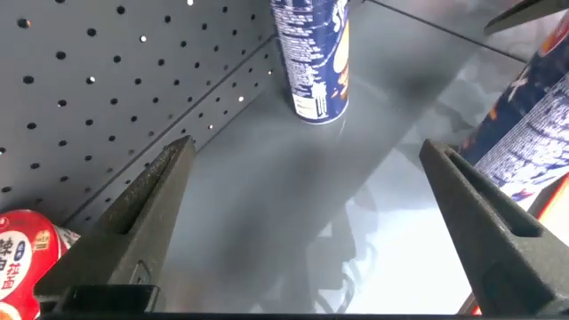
Input: Estimate the camera's range to the point at (347, 260). (in cm)
Output: 25.5
Input: Work out how far the point at (384, 100) is from the camera's viewpoint. (in cm)
Output: 32.1
Input: Is the point at (385, 44) further back in the scene than the point at (60, 198)? Return a boolean.
Output: True
Input: Next: depth of the point at (225, 36) minus depth of the point at (320, 20). (in cm)
Output: 6.9
